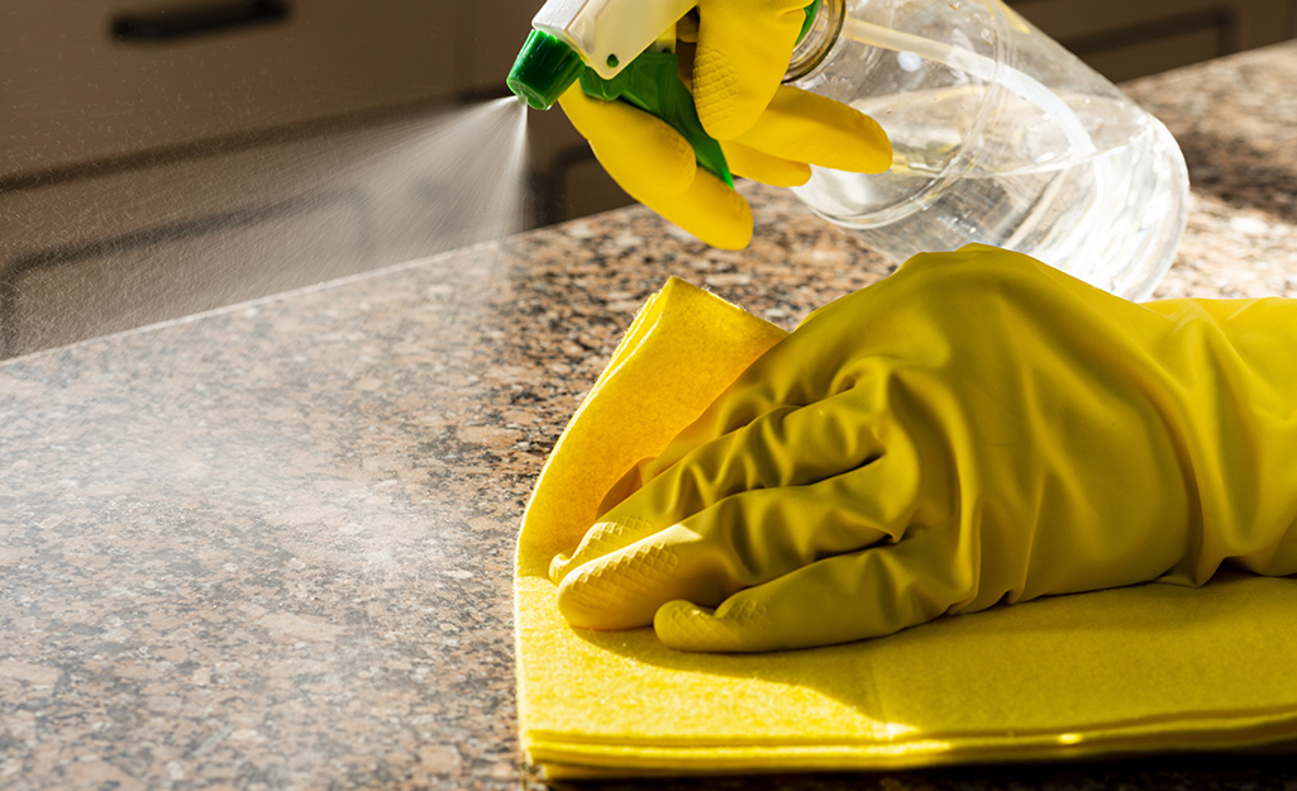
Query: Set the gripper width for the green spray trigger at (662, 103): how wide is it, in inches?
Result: approx. 0.8 inches
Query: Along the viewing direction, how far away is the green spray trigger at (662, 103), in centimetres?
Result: approx. 61.3 centimetres
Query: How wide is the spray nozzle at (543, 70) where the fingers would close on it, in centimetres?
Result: approx. 2.0 centimetres
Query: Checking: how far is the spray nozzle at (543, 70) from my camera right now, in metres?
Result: approx. 0.560 metres
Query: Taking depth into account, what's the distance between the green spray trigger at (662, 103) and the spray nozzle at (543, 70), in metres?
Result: approx. 0.063 metres
